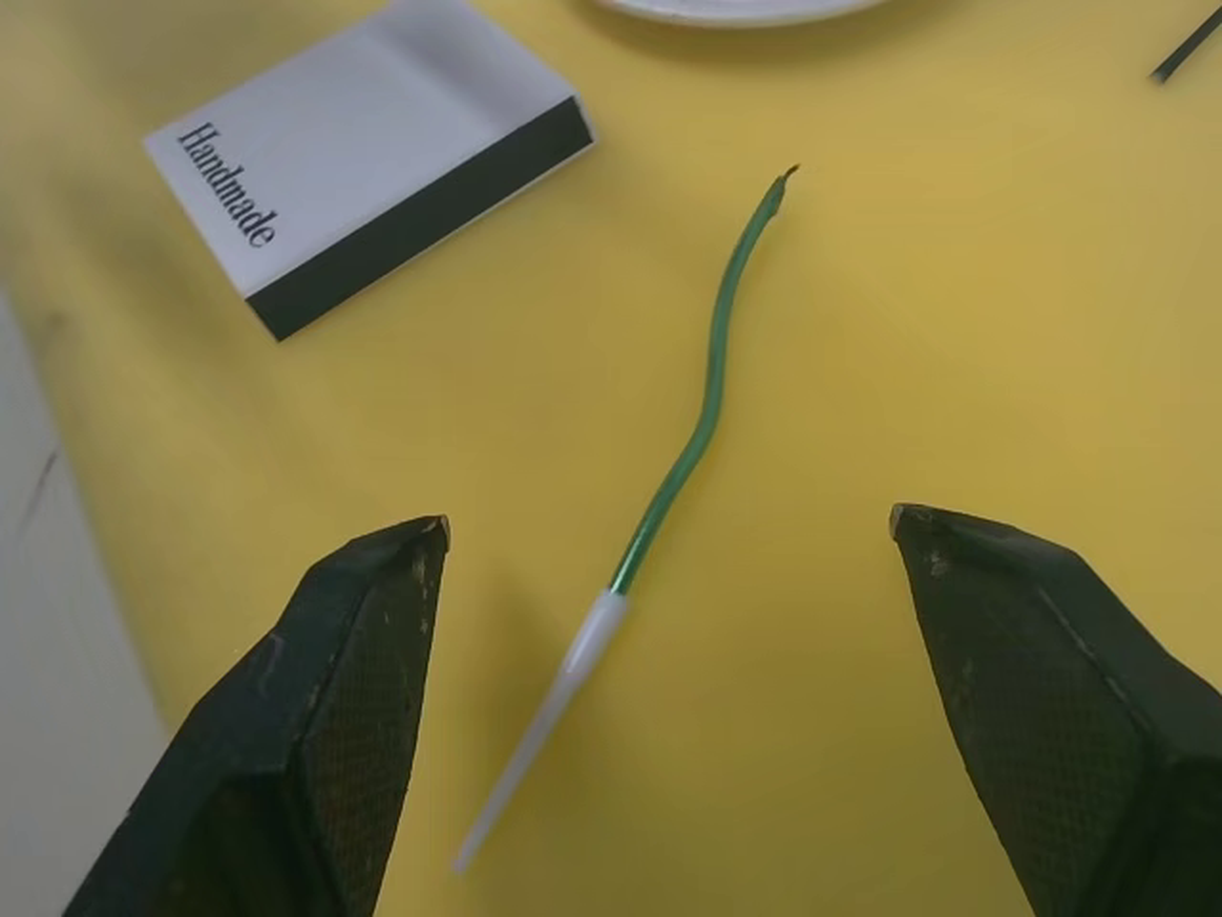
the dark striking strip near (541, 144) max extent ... 81 millimetres.
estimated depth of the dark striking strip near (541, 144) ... 162 millimetres.
